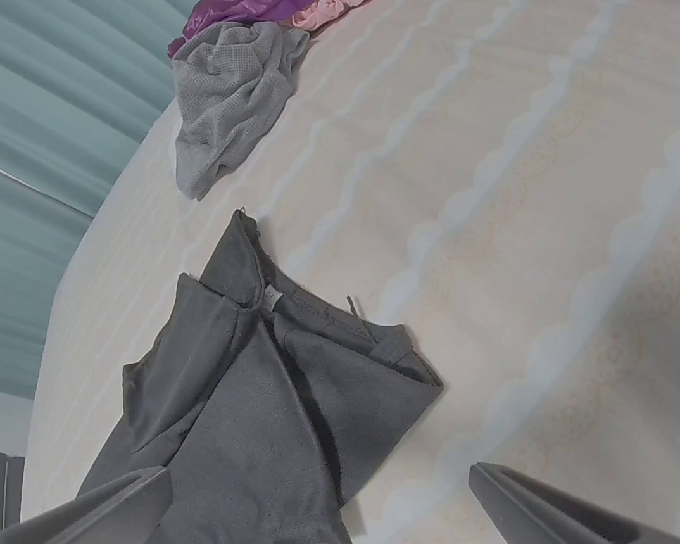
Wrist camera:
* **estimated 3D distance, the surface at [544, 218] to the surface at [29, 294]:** 222.8 centimeters.
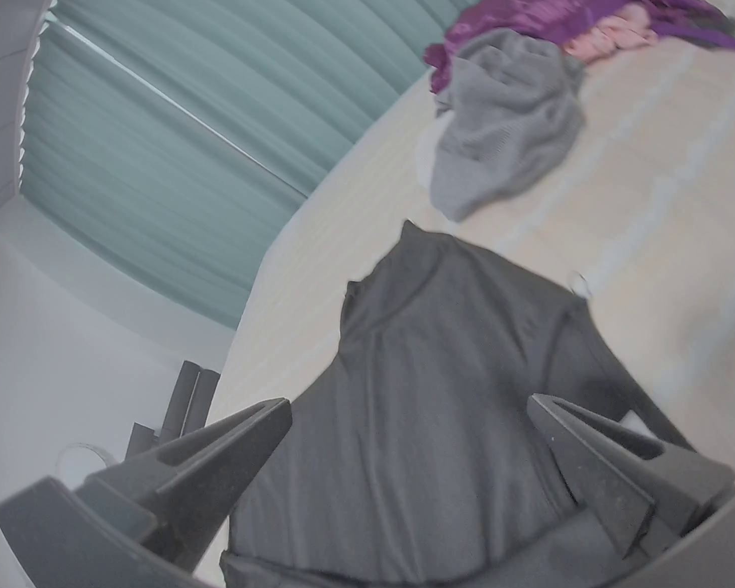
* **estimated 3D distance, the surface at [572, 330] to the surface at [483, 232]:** 12.8 centimeters.
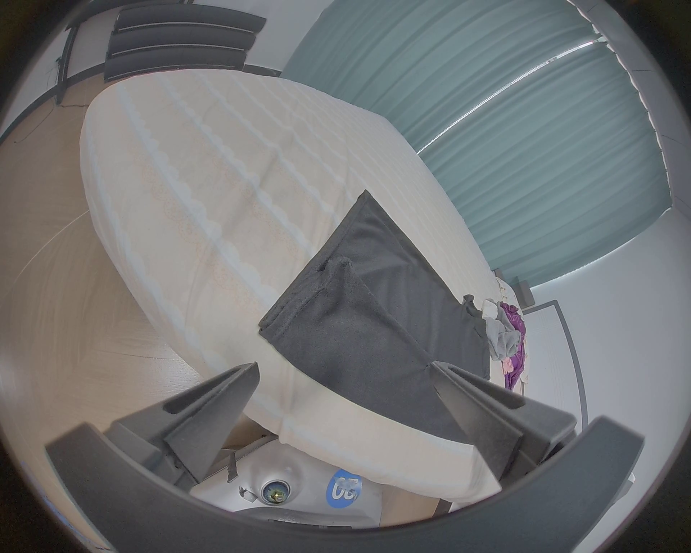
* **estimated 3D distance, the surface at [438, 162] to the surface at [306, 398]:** 171.1 centimeters.
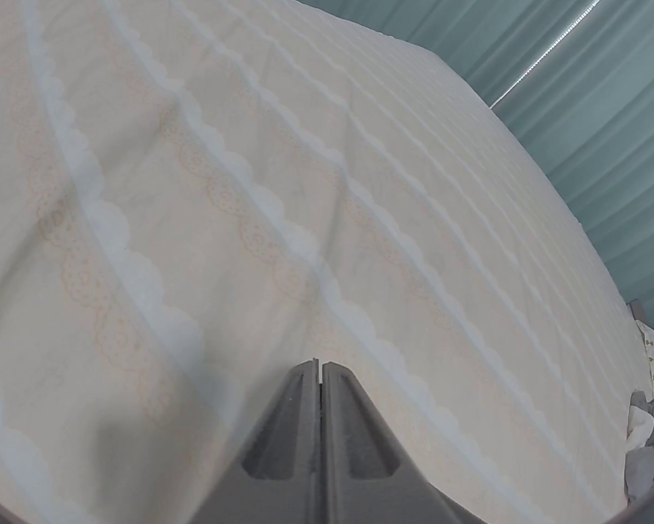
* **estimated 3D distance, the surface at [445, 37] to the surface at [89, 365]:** 165.0 centimeters.
